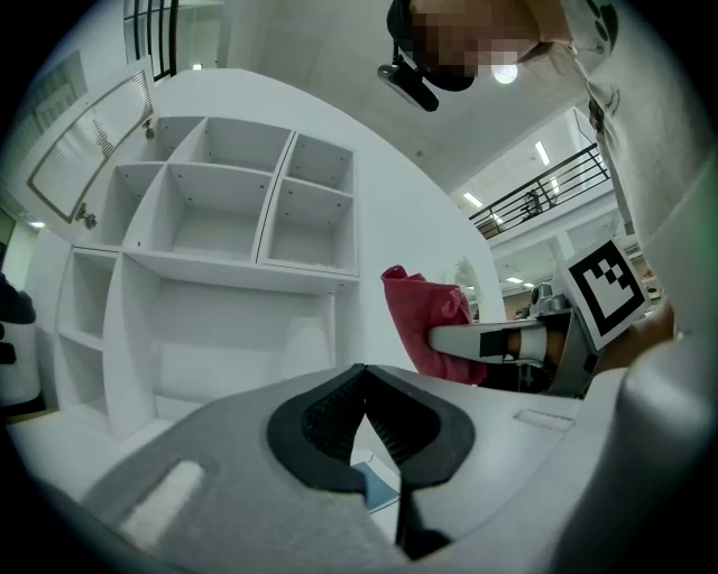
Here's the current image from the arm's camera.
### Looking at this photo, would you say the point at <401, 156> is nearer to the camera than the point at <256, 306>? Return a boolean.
false

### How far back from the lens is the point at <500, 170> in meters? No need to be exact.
approx. 3.4 metres

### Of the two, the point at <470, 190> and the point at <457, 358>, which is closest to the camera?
the point at <457, 358>

